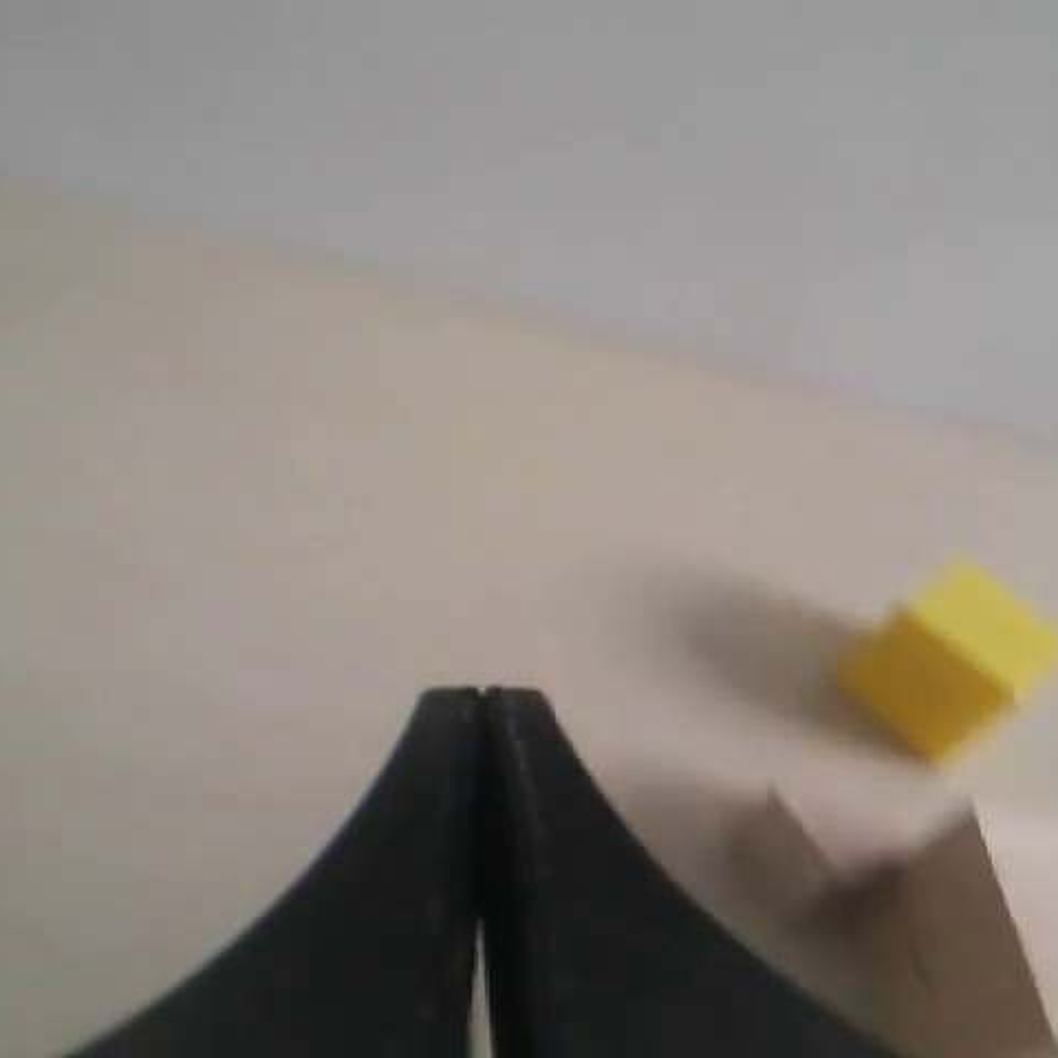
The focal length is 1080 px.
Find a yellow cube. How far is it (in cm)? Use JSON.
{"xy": [962, 649], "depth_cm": 44.0}
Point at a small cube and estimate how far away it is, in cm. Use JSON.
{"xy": [1030, 937], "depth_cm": 31.8}
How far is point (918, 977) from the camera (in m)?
0.357
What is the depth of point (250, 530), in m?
0.459
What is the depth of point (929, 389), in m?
0.669
